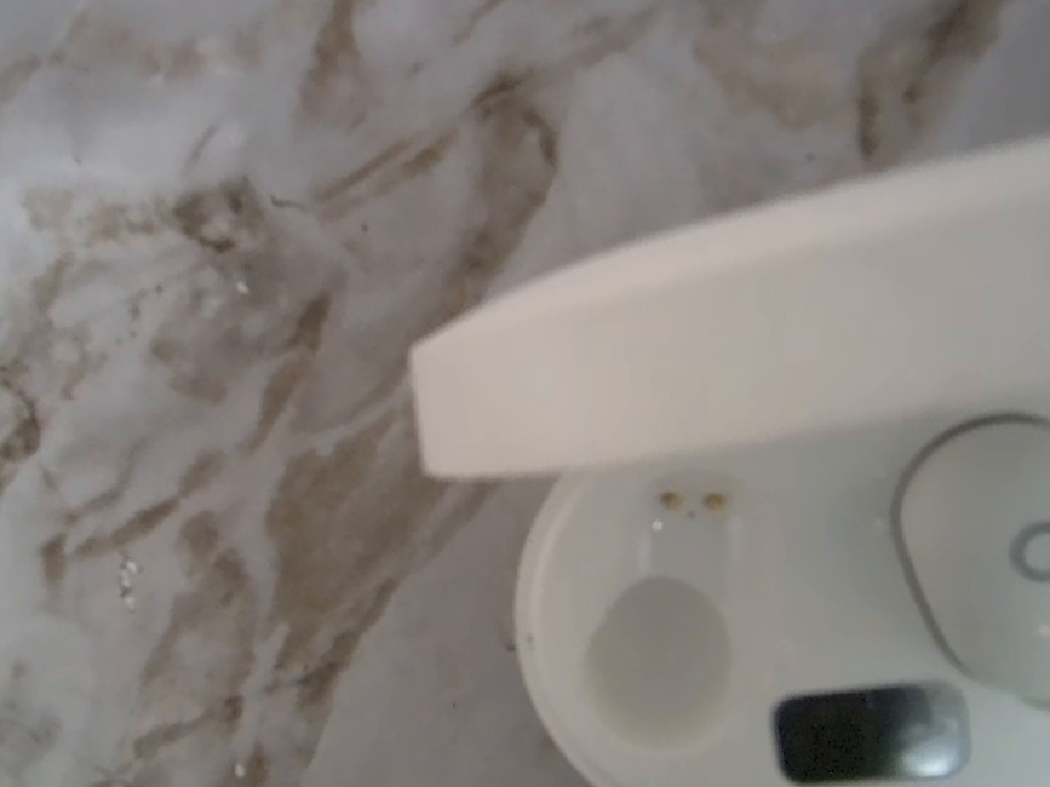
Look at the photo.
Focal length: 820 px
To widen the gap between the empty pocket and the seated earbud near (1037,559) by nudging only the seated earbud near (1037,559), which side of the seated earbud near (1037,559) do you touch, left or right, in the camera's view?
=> left
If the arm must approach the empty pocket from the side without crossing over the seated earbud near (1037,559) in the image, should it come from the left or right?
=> left
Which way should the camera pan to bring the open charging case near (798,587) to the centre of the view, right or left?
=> right
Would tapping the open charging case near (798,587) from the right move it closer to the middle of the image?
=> yes
